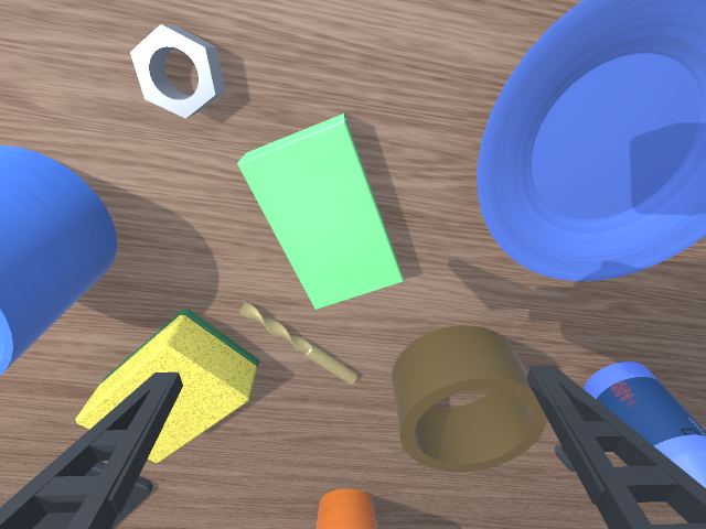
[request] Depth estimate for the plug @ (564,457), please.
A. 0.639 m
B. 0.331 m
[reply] B. 0.331 m
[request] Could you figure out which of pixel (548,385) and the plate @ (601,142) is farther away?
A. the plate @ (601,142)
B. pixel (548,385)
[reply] A. the plate @ (601,142)
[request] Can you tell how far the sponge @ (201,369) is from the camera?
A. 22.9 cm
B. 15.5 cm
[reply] A. 22.9 cm
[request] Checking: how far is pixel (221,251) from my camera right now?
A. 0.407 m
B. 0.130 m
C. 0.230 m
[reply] C. 0.230 m
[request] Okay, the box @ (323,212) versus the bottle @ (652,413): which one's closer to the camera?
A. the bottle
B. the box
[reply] B. the box
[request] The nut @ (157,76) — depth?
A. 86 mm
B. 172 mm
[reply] B. 172 mm
